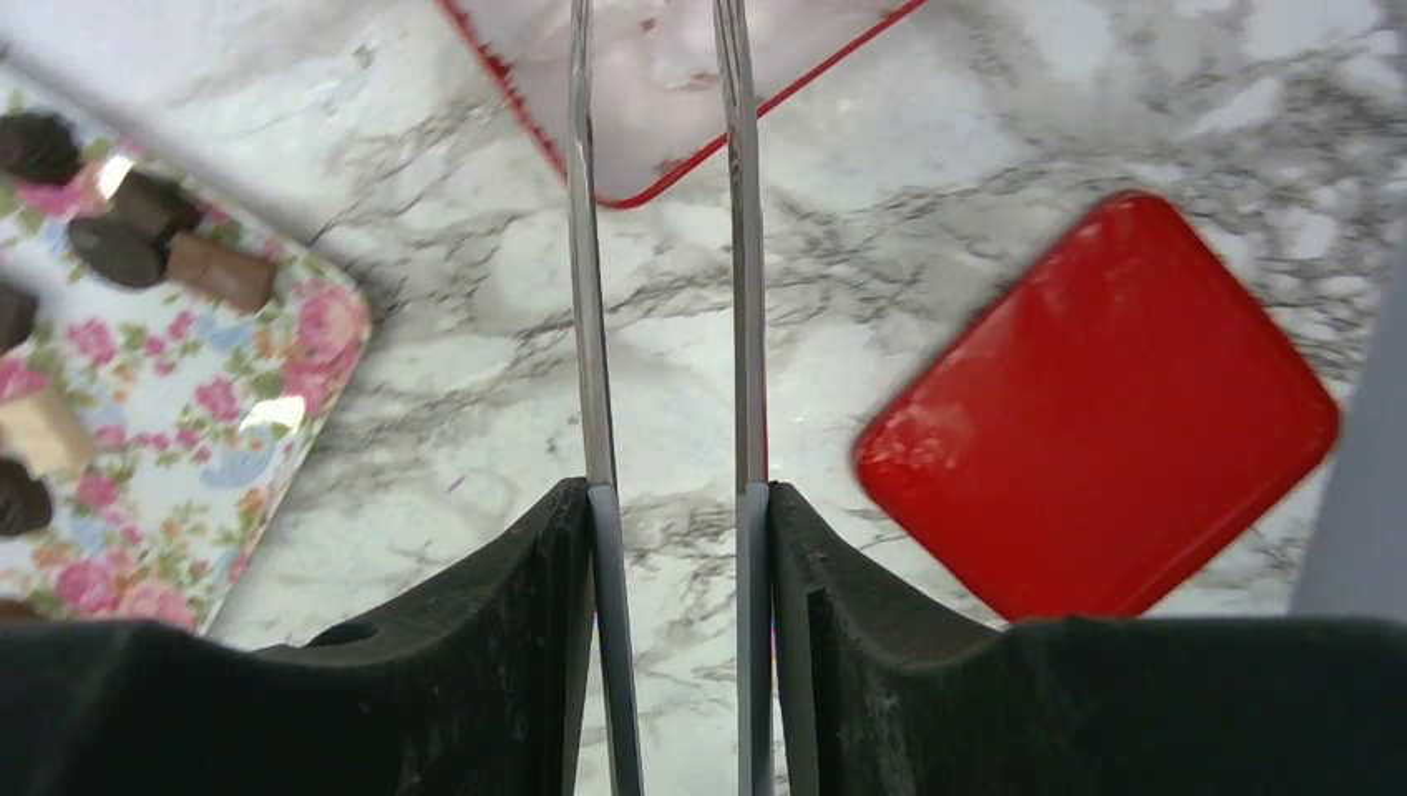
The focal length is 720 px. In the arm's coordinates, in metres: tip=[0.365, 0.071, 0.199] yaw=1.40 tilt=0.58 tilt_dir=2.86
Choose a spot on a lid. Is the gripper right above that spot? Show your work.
Lid: pixel (1115, 422)
Spot straight below the gripper: (667, 327)
Gap right in the image: about 0.217 m
Gap up in the image: about -0.050 m
Image right, in the arm's axes = (cos(yaw), sin(yaw)) = (cos(1.40), sin(1.40)) = (0.170, 0.985)
Image up, in the arm's axes = (-sin(yaw), cos(yaw)) = (-0.985, 0.170)
Move = gap right * image right + gap up * image up = 0.217 * (0.170, 0.985) + (-0.050) * (-0.985, 0.170) = (0.086, 0.205) m
New position = tip + move = (0.365, 0.071) + (0.086, 0.205) = (0.451, 0.276) m
Length of the move = sqrt(0.086^2 + 0.205^2) = 0.222 m
Lined up (within 0.02 m)? 0.222 >= 0.02, so no
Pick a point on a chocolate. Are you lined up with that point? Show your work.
Chocolate: pixel (208, 266)
Spot straight below the gripper: (667, 327)
Gap right in the image: about -0.182 m
Gap up in the image: about 0.033 m
Image right, in the arm's axes = (cos(yaw), sin(yaw)) = (cos(1.40), sin(1.40)) = (0.170, 0.985)
Image up, in the arm's axes = (-sin(yaw), cos(yaw)) = (-0.985, 0.170)
Move = gap right * image right + gap up * image up = -0.182 * (0.170, 0.985) + 0.033 * (-0.985, 0.170) = (-0.063, -0.174) m
New position = tip + move = (0.365, 0.071) + (-0.063, -0.174) = (0.302, -0.103) m
Length of the move = sqrt((-0.063)^2 + (-0.174)^2) = 0.185 m
Lined up (within 0.02 m)? 0.185 >= 0.02, so no
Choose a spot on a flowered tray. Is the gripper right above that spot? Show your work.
Flowered tray: pixel (203, 385)
Spot straight below the gripper: (667, 327)
Gap right in the image: about -0.205 m
Gap up in the image: about -0.021 m
Image right, in the arm's axes = (cos(yaw), sin(yaw)) = (cos(1.40), sin(1.40)) = (0.170, 0.985)
Image up, in the arm's axes = (-sin(yaw), cos(yaw)) = (-0.985, 0.170)
Move = gap right * image right + gap up * image up = -0.205 * (0.170, 0.985) + (-0.021) * (-0.985, 0.170) = (-0.014, -0.205) m
New position = tip + move = (0.365, 0.071) + (-0.014, -0.205) = (0.351, -0.134) m
Length of the move = sqrt((-0.014)^2 + (-0.205)^2) = 0.205 m
Lined up (within 0.02 m)? 0.205 >= 0.02, so no
